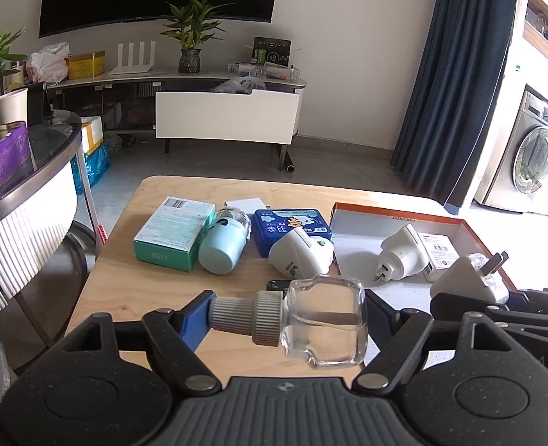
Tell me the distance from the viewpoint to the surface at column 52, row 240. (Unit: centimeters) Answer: That's 46.7 centimeters.
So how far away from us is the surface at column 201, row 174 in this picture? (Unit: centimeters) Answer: 129.1 centimeters or so.
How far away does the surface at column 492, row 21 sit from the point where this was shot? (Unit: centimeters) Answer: It's 77.0 centimeters away.
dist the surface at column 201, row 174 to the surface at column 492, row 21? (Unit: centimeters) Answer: 153.2 centimeters or so.
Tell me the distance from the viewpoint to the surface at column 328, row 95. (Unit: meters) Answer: Roughly 1.517 meters.
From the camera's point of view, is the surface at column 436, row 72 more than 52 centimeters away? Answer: yes
